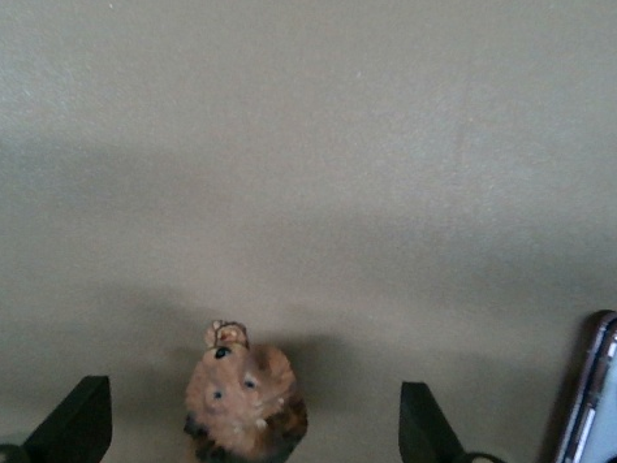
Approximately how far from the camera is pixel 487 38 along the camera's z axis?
0.183 metres

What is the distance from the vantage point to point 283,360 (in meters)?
0.129

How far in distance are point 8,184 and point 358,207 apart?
0.123 m

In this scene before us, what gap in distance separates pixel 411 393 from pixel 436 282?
0.057m

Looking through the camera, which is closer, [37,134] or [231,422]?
[231,422]

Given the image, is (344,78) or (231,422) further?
(344,78)

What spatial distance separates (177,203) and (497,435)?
5.97 inches

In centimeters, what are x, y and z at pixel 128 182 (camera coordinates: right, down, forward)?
(-6.3, -1.7, 17.4)

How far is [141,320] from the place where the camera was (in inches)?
7.09

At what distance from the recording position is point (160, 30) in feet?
0.557

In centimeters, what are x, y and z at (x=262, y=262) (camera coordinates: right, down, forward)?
(-1.7, 1.1, 18.3)

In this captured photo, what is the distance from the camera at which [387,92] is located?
7.12 inches

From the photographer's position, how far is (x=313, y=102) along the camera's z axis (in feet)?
0.585

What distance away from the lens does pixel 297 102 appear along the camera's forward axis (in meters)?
0.178

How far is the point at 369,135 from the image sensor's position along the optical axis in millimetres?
182

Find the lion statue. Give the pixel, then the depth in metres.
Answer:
(242, 405), 0.115 metres

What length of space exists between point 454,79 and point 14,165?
158 millimetres

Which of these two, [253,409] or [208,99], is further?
[208,99]
